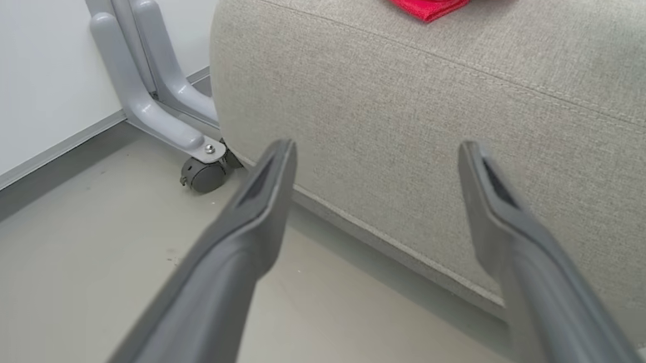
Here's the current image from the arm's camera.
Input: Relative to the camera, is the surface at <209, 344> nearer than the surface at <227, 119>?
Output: yes
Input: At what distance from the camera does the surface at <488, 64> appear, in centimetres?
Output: 32.5
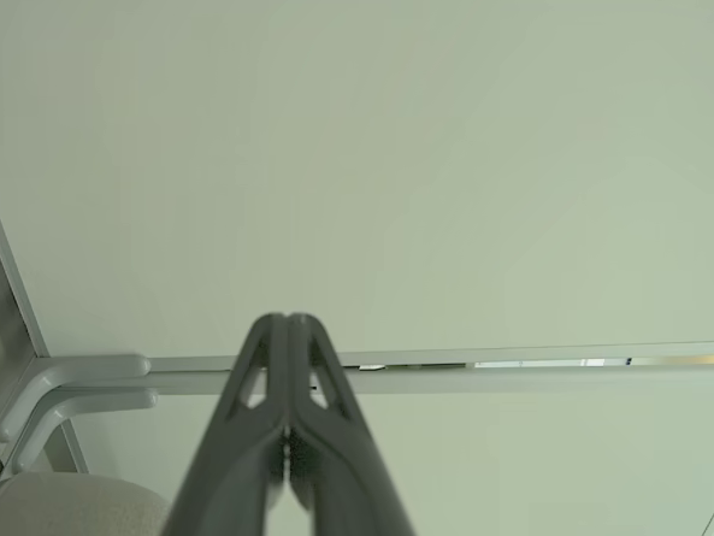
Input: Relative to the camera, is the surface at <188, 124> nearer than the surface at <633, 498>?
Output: yes
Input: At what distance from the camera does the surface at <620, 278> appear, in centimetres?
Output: 93.2
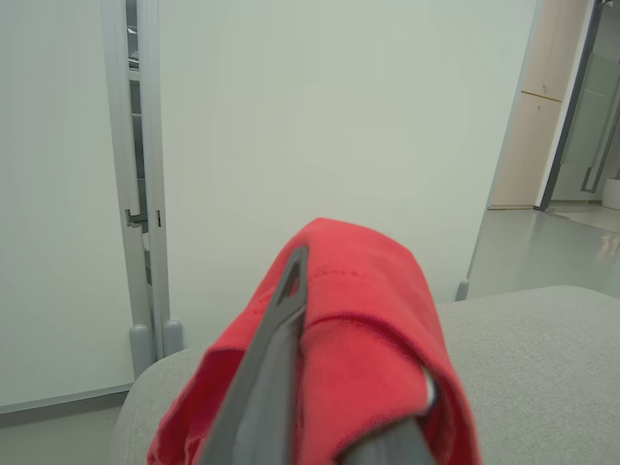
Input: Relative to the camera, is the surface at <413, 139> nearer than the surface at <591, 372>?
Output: no
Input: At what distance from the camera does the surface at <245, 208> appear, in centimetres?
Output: 74.9
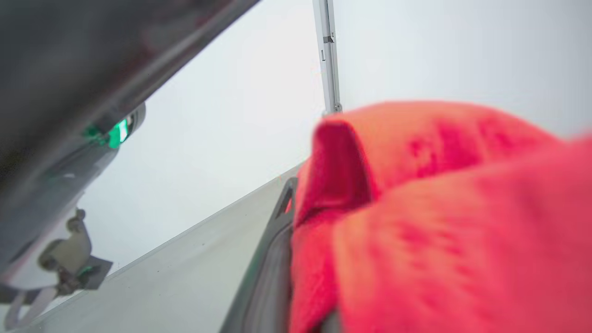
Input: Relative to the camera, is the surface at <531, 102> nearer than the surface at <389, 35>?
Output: yes
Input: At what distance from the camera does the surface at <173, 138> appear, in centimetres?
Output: 62.9
